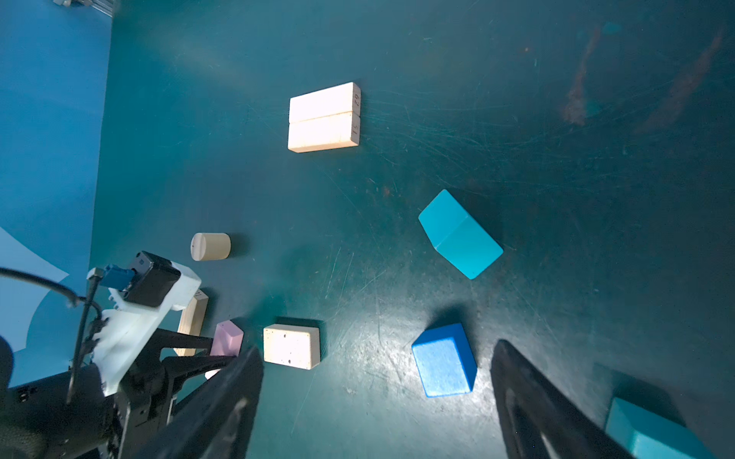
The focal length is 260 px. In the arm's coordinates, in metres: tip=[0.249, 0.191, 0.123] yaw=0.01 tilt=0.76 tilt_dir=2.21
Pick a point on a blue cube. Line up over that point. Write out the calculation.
Blue cube: pixel (443, 360)
Going straight down, the gripper lands at: (440, 301)
Error right in the image ≈ 0.008 m
Error up in the image ≈ -0.028 m
Image right, in the arm's axes = (cos(yaw), sin(yaw)) = (cos(0.01), sin(0.01)) = (1.000, 0.010)
Image up, in the arm's axes = (-sin(yaw), cos(yaw)) = (-0.010, 1.000)
Move = error right × image right + error up × image up = 0.008 × (1.000, 0.010) + (-0.028) × (-0.010, 1.000) = (0.008, -0.028) m
Goal = tip + move = (0.249, 0.191) + (0.008, -0.028) = (0.257, 0.163) m
Length of the move = √(0.008² + (-0.028)²) = 0.029 m
Lined up to begin with (within 0.02 m)? 0.029 ≥ 0.02, so no
